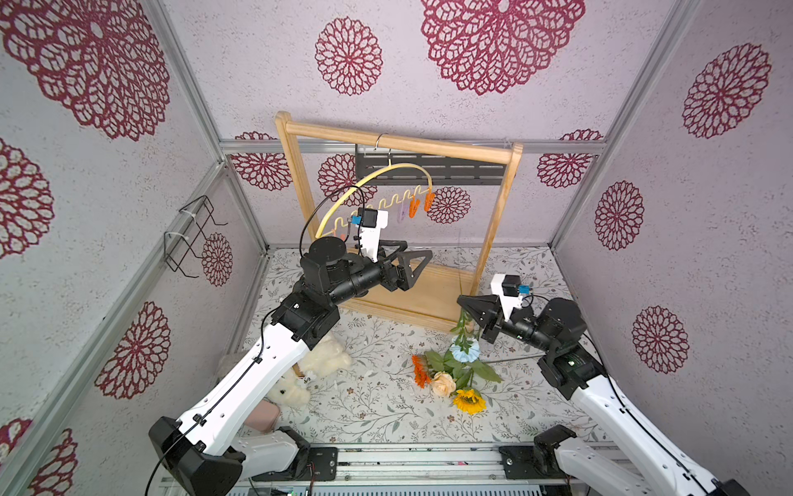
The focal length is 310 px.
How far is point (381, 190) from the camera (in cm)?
109.8
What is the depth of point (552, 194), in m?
1.116
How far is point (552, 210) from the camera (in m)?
1.162
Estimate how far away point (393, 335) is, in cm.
99.0
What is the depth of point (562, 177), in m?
1.058
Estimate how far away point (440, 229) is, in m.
1.235
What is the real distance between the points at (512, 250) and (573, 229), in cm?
23.2
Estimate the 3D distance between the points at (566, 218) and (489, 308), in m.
0.781
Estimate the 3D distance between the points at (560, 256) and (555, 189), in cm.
30.4
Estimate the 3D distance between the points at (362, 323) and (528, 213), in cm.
74.2
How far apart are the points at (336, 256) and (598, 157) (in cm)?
95.1
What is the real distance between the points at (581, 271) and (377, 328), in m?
0.769
